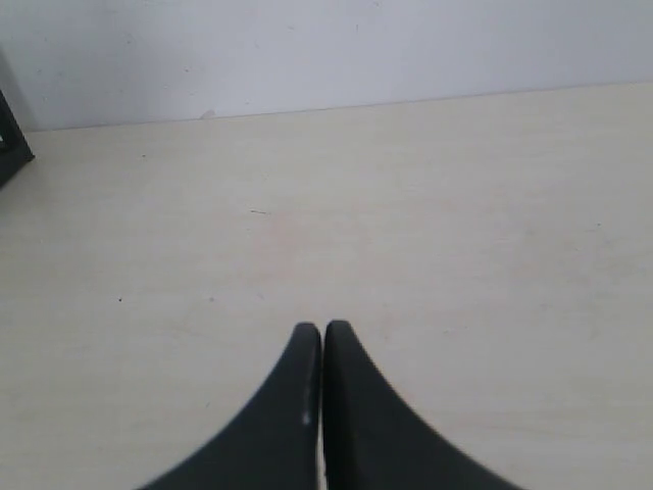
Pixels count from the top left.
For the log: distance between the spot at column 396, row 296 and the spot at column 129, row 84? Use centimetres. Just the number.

48.7

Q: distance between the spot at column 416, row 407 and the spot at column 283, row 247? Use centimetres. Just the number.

18.7

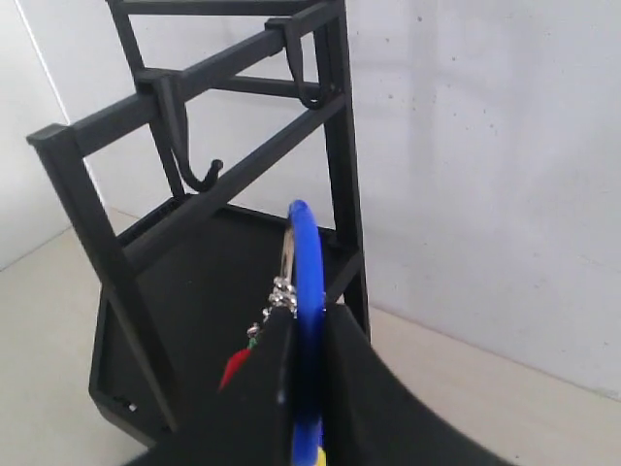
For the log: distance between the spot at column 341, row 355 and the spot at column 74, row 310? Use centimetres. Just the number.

68.5

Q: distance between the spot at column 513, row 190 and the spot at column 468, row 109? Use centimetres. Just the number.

8.0

